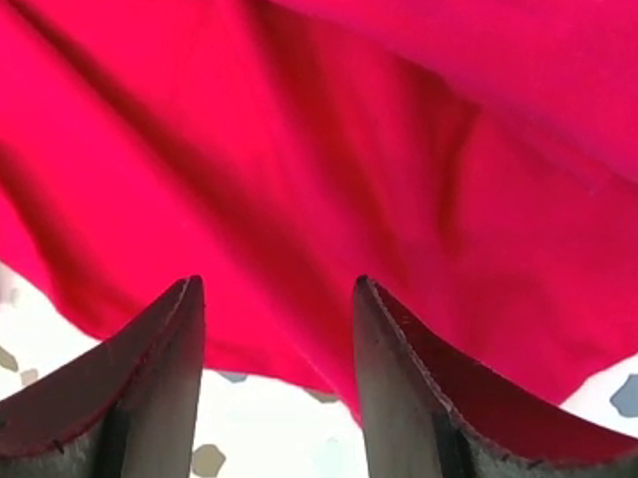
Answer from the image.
1. From where this photo was taken, how far away is the spot at (47, 135) (inches)? No need to be exact. Answer in a sentence.
That's 9 in.
2. How far is the spot at (27, 279) located from the spot at (47, 135) (inches)? No need to be exact. Tell me briefly.
Approximately 2 in.
3. Straight-line distance, the spot at (50, 0) to the spot at (525, 207) (inches)? No need to be exact. Tell me briefly.
Best guess: 6 in.
4. Is the spot at (525, 207) less than 4 in out from the lens?
no
5. Can you measure the spot at (402, 361) to the spot at (429, 75) (inches)? No need to be exact. Tell me briefly.
About 4 in.
6. Tell me how far into the scene the spot at (59, 286) sits, measured from the camera. Measure in inches. No need to be exact. Tell me briefly.
9 in or so.
7. Am I right that the spot at (429, 75) is closer to the camera than the spot at (27, 279), or not?
yes
8. Between the spot at (50, 0) and the spot at (402, 361), which is further from where the shot was taken? Answer in a sentence.
The spot at (50, 0) is further away.
